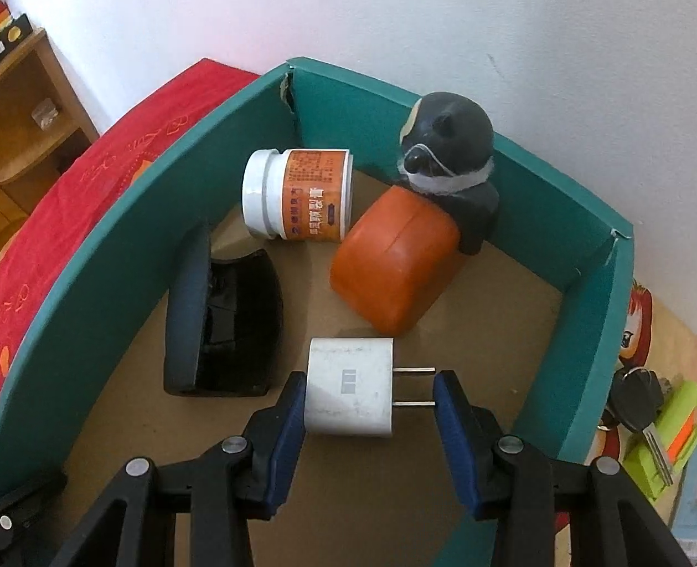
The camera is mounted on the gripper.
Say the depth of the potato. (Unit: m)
No potato visible.
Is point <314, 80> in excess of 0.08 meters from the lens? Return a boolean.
True
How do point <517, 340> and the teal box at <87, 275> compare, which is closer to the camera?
The teal box at <87, 275>.
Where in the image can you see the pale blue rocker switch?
Not in view.
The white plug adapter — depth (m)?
0.11 meters.
